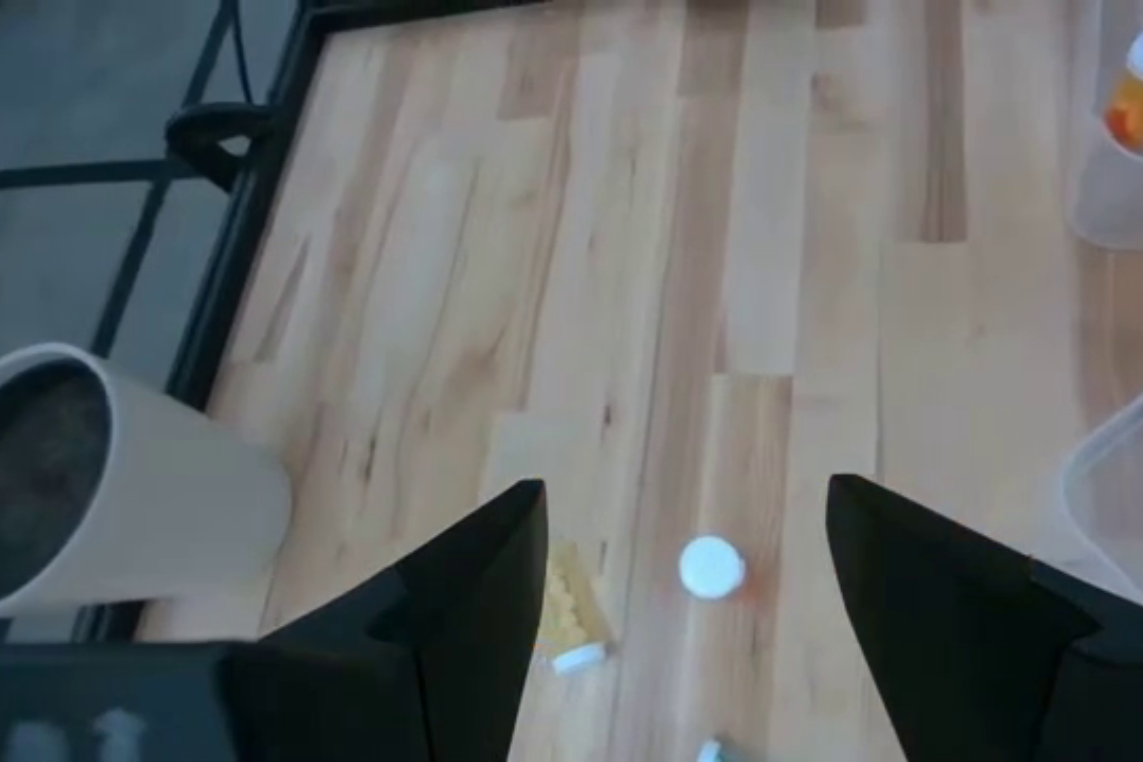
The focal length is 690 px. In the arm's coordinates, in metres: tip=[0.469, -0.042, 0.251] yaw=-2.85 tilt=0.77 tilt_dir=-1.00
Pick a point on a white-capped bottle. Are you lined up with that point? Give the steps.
White-capped bottle: pixel (714, 570)
Spot straight below the gripper: (779, 616)
Gap right in the image ≈ -0.023 m
Gap up in the image ≈ 0.015 m
Image right, in the arm's axes = (cos(yaw), sin(yaw)) = (cos(-2.85), sin(-2.85)) = (-0.958, -0.287)
Image up, in the arm's axes = (-sin(yaw), cos(yaw)) = (0.287, -0.958)
Move = gap right * image right + gap up * image up = -0.023 * (-0.958, -0.287) + 0.015 * (0.287, -0.958) = (0.026, -0.008) m
New position = tip + move = (0.469, -0.042) + (0.026, -0.008) = (0.495, -0.050) m
Length of the move = sqrt(0.026^2 + (-0.008)^2) = 0.027 m
Lined up (within 0.02 m)? 0.027 >= 0.02, so no
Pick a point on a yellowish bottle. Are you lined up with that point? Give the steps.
Yellowish bottle: pixel (568, 610)
Spot straight below the gripper: (779, 616)
Gap right in the image ≈ -0.110 m
Gap up in the image ≈ 0.005 m
Image right, in the arm's axes = (cos(yaw), sin(yaw)) = (cos(-2.85), sin(-2.85)) = (-0.958, -0.287)
Image up, in the arm's axes = (-sin(yaw), cos(yaw)) = (0.287, -0.958)
Move = gap right * image right + gap up * image up = -0.110 * (-0.958, -0.287) + 0.005 * (0.287, -0.958) = (0.107, 0.027) m
New position = tip + move = (0.469, -0.042) + (0.107, 0.027) = (0.576, -0.015) m
Length of the move = sqrt(0.107^2 + 0.027^2) = 0.110 m
Lined up (within 0.02 m)? 0.110 >= 0.02, so no
